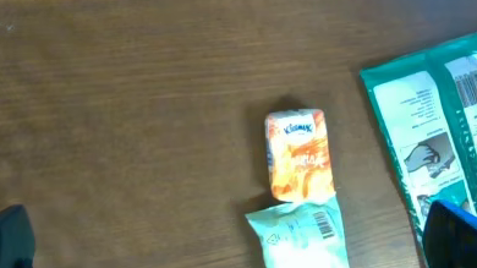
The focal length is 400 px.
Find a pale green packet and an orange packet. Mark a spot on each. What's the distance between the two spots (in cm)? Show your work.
Pale green packet: pixel (299, 229), depth ≈ 33.5 cm
Orange packet: pixel (296, 132), depth ≈ 34.7 cm
Difference across the image ≈ 8.0 cm
Depth difference = 34.7 − 33.5 = 1.2 cm
Total distance = √(difference across the image² + depth difference²) = √(8.0² + 1.2²) = 8.1 cm
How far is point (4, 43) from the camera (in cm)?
34.8
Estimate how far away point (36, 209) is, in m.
0.338
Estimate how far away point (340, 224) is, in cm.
34.5
